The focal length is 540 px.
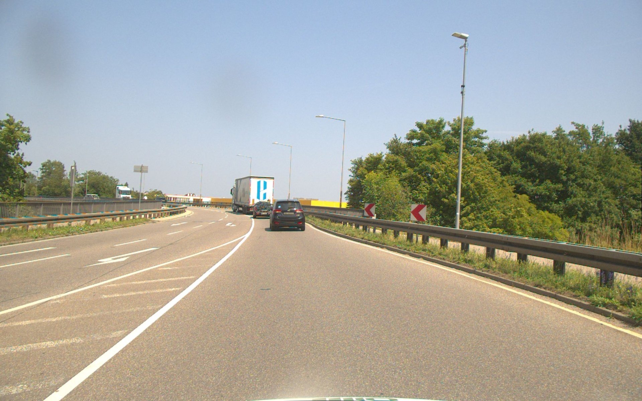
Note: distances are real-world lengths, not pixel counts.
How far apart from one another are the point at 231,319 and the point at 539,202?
37787 mm

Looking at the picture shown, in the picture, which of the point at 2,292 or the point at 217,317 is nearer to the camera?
the point at 217,317

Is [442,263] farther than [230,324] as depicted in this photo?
Yes

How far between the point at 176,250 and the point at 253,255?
9.90 ft

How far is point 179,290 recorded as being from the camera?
9196mm

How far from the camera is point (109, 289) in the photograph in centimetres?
923

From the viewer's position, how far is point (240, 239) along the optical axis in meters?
21.8

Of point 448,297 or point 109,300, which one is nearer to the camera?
point 109,300

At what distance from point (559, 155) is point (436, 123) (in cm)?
1059

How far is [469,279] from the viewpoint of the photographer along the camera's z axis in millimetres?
10947

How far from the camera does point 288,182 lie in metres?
57.8

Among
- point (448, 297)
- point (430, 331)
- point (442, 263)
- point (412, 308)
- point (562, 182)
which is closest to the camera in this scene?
point (430, 331)

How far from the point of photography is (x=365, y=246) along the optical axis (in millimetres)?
18857

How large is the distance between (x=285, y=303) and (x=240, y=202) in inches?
2283

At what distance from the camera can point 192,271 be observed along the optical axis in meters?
11.7

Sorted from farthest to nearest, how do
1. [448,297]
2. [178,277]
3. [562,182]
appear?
[562,182] → [178,277] → [448,297]

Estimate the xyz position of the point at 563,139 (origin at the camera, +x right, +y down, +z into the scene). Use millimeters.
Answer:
(22343, -5188, 50737)

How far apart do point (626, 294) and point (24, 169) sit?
1202 inches

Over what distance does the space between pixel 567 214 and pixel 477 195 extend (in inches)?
457

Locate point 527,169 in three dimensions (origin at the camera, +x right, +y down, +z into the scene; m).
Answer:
(15.40, -2.00, 41.28)

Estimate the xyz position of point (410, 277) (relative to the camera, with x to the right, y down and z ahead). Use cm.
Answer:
(174, 156, 1108)

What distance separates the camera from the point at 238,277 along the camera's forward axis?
10908mm

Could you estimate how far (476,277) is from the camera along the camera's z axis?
1115 cm
